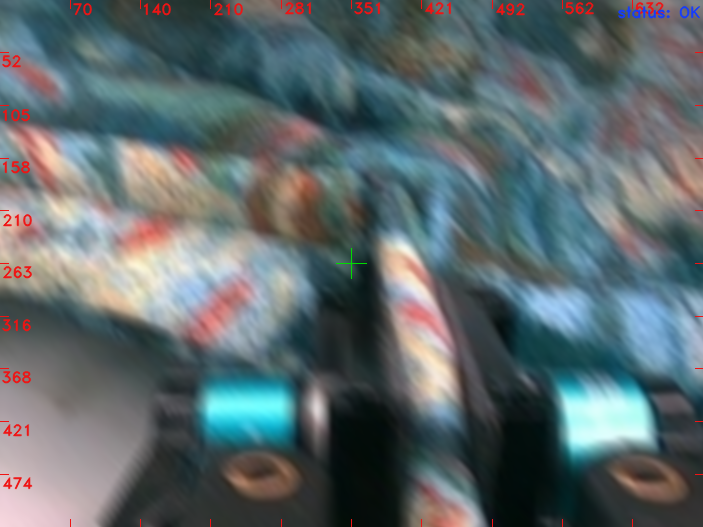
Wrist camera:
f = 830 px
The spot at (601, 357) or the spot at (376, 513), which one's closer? The spot at (376, 513) is closer to the camera.
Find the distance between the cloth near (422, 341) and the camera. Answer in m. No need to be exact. Somewhere near 0.09 m.
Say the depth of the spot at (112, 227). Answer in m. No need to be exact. The depth is 0.12 m.
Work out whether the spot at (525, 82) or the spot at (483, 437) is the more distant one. That would be the spot at (525, 82).
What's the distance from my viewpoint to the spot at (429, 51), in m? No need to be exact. It's roughly 0.19 m from the lens.
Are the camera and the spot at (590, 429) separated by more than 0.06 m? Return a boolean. true
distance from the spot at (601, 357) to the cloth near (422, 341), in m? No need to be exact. Close to 0.04 m.
